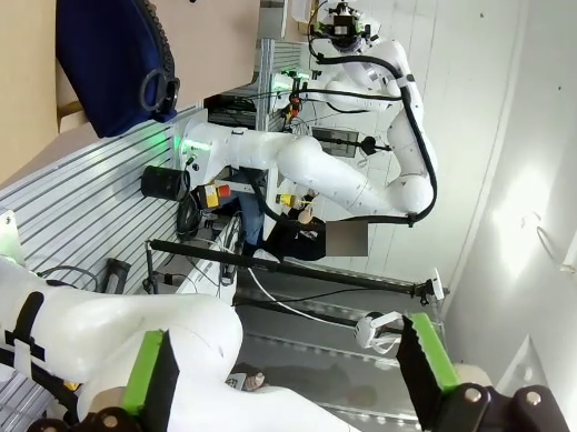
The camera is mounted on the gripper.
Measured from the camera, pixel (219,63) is 91.7 cm away.
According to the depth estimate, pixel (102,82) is 33.6 cm from the camera.
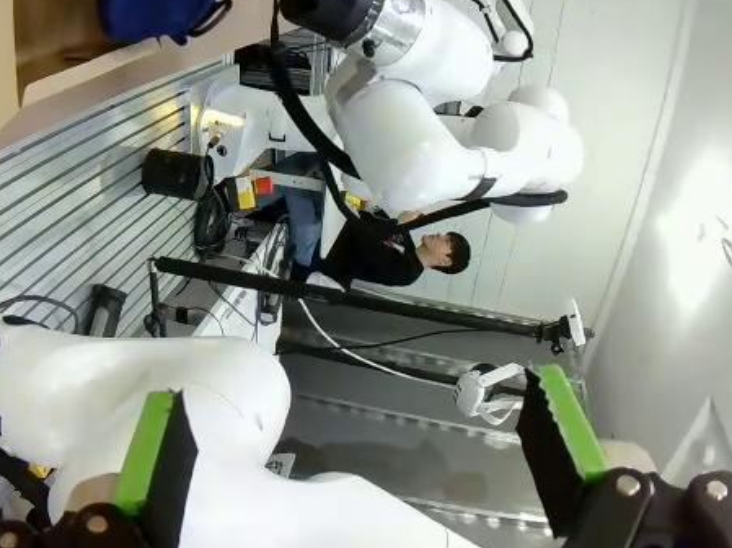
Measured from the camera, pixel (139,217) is 93.6 cm away.
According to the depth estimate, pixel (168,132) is 97.2 cm from the camera.
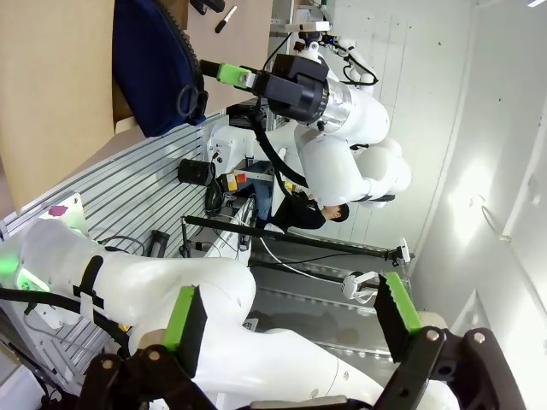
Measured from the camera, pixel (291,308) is 322.9 cm away.
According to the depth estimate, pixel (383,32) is 283.2 cm from the camera.
